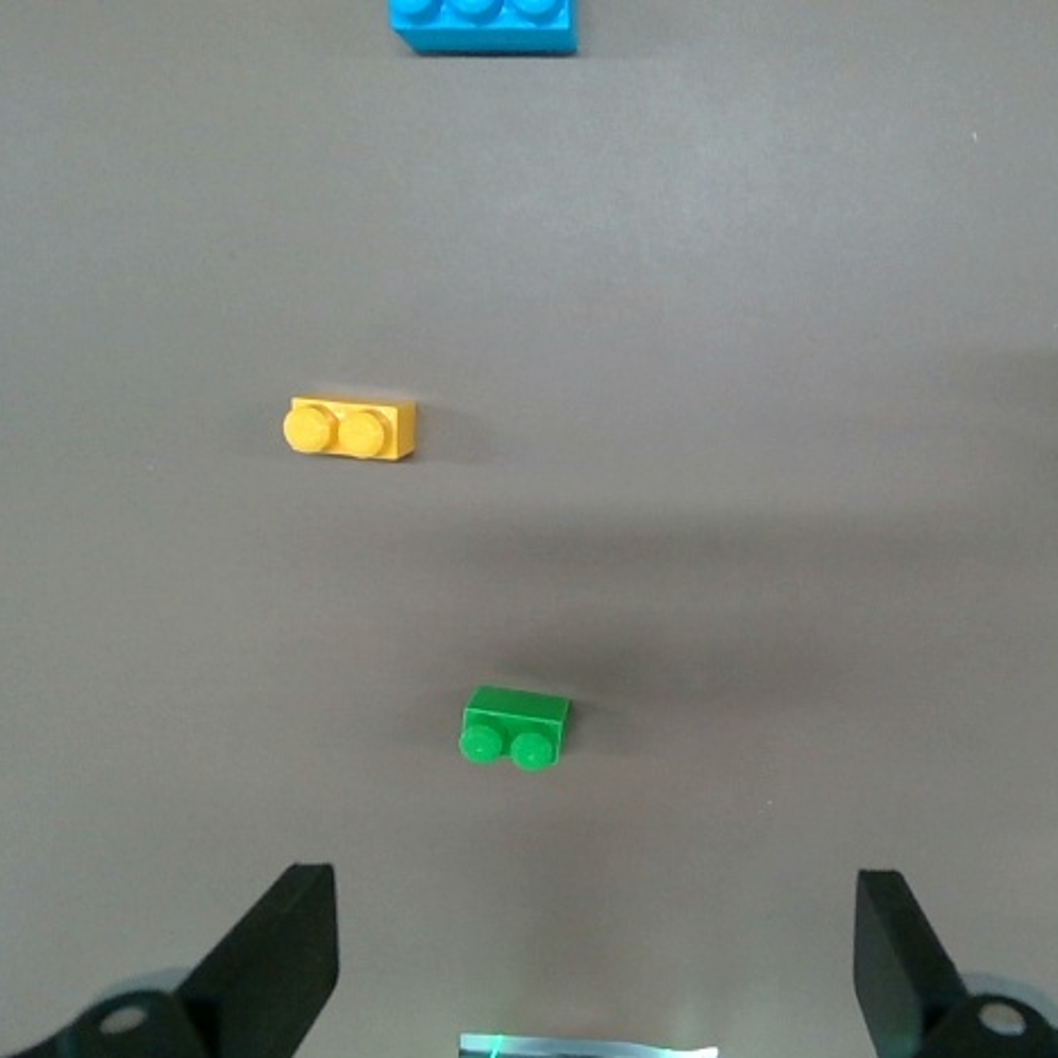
- the green two-stud brick real width (millimetres): 60
- distance camera to the green two-stud brick (millimetres): 543
- straight-line distance the green two-stud brick @ [516, 725] to the yellow block @ [355, 430] (millimetres): 200
